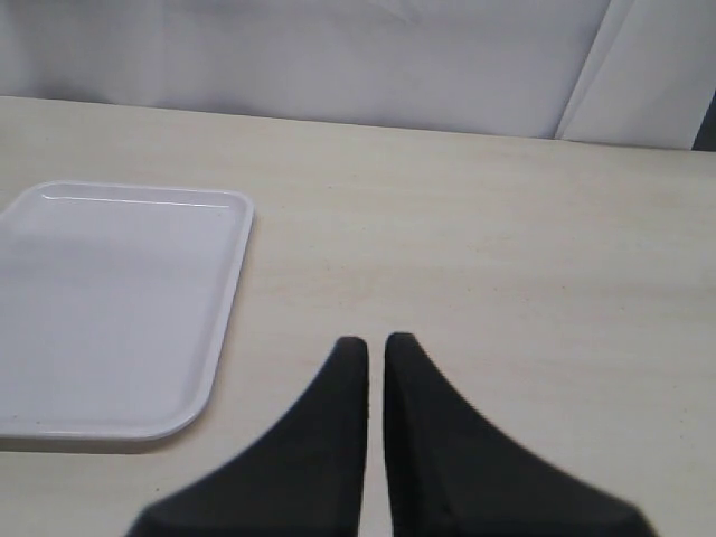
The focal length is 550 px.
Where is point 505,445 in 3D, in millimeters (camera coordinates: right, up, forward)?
(19, -26, 73)

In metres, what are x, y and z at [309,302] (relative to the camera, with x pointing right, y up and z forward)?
(-0.036, -0.042, 0.413)

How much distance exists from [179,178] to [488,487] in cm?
53.6

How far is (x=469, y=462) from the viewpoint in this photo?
0.067 meters

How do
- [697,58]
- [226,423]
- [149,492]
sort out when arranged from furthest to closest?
[697,58], [226,423], [149,492]

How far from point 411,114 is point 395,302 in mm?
348

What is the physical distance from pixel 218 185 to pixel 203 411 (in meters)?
0.274

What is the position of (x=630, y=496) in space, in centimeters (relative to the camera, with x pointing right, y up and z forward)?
(15.1, -13.8, 30.7)

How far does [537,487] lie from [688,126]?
741 millimetres

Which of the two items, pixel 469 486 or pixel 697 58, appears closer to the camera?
pixel 469 486

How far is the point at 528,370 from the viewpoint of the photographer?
376mm

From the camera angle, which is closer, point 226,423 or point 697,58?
point 226,423

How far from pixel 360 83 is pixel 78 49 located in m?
0.337

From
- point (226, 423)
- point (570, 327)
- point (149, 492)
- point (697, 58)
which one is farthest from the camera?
point (697, 58)

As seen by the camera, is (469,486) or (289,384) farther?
(289,384)

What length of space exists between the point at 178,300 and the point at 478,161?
383 millimetres

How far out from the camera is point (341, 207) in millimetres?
531

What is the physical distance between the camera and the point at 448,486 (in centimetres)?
6.1

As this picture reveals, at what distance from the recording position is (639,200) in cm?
58.4

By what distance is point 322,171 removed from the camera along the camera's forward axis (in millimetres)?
588

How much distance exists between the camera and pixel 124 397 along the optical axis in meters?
0.334

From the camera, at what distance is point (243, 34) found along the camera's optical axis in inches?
25.26

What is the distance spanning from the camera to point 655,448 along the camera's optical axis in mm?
334
